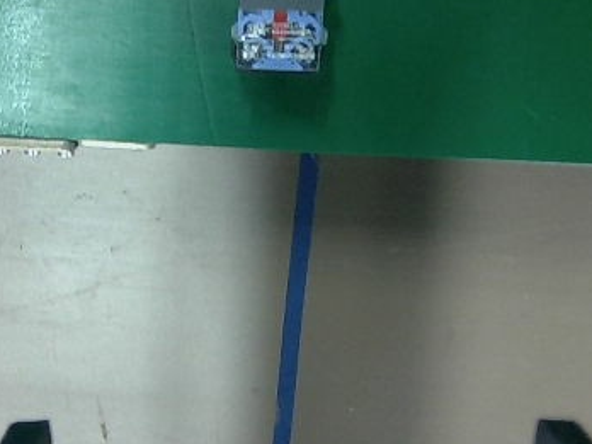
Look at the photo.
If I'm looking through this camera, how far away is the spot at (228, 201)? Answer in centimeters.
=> roughly 43.1 cm
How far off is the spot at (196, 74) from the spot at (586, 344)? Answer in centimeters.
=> roughly 27.8 cm
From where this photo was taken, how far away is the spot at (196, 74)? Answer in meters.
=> roughly 0.340 m
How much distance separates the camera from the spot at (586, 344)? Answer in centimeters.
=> roughly 47.0 cm
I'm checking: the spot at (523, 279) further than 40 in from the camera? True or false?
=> false
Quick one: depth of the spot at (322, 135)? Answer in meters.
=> roughly 0.351 m
